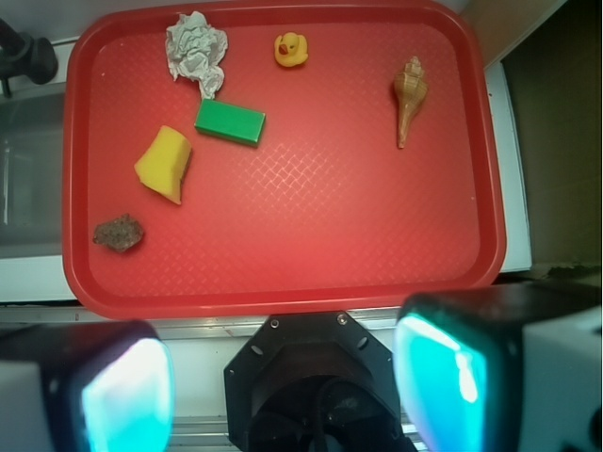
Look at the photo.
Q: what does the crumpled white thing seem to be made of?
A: paper
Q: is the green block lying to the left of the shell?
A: yes, it is
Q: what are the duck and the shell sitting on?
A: a red tray
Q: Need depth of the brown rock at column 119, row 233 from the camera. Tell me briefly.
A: 27.7 centimeters from the camera.
